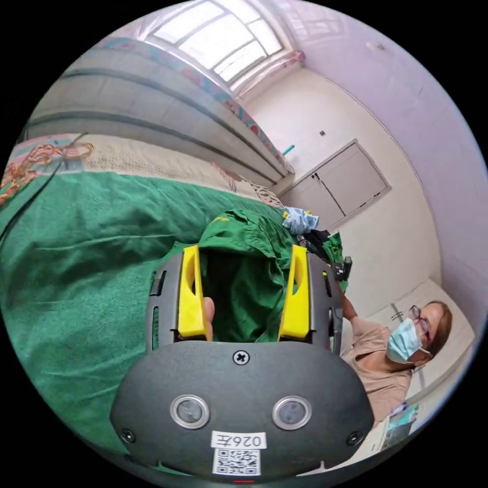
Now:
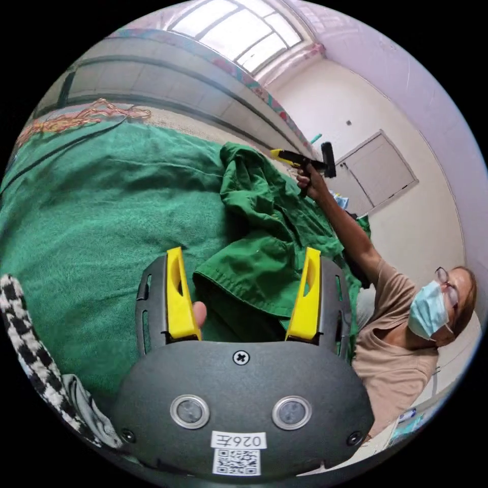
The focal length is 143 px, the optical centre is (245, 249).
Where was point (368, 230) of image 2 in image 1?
[339, 247]
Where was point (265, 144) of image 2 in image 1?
[235, 158]
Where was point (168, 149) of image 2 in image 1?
[96, 214]
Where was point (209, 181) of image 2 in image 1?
[145, 247]
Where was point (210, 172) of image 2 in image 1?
[147, 233]
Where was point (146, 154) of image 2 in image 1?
[73, 228]
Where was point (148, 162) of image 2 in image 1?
[75, 241]
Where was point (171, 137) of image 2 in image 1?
[104, 190]
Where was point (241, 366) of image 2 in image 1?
on the gripper
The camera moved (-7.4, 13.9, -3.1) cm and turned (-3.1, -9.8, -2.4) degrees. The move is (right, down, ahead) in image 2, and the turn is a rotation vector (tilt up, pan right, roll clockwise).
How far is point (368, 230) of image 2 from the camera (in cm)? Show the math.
Match in image 1: (339, 247)
Lens distortion: too large to triangulate
Estimated depth ≈ 102.3 cm
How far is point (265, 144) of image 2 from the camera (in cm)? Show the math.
Match in image 1: (235, 158)
Lens distortion: too large to triangulate
Estimated depth ≈ 155.5 cm
